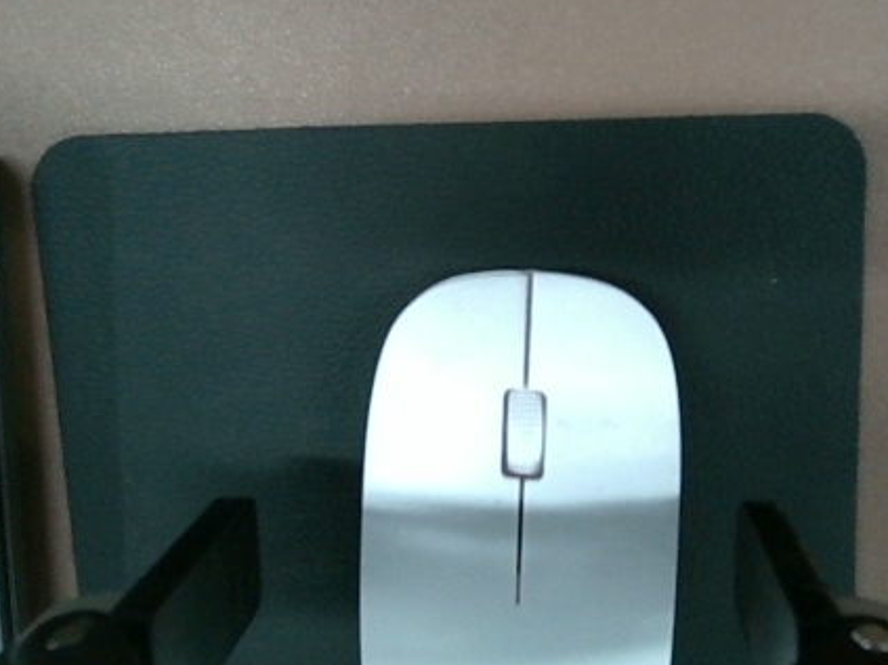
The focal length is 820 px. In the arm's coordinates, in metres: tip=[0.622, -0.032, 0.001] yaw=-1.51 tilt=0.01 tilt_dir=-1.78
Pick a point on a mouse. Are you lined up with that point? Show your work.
Mouse: pixel (521, 491)
Spot straight below the gripper: (497, 547)
Offset right in the image ≈ 0.005 m
Offset up in the image ≈ 0.018 m
Image right, in the arm's axes = (cos(yaw), sin(yaw)) = (cos(-1.51), sin(-1.51)) = (0.061, -0.998)
Image up, in the arm's axes = (-sin(yaw), cos(yaw)) = (0.998, 0.061)
Move = offset right × image right + offset up × image up = 0.005 × (0.061, -0.998) + 0.018 × (0.998, 0.061) = (0.018, -0.004) m
Target = tip + move = (0.622, -0.032) + (0.018, -0.004) = (0.640, -0.036) m
Length of the move = √(0.018² + (-0.004)²) = 0.018 m
Lined up (within 0.02 m)? 0.018 < 0.02, so yes
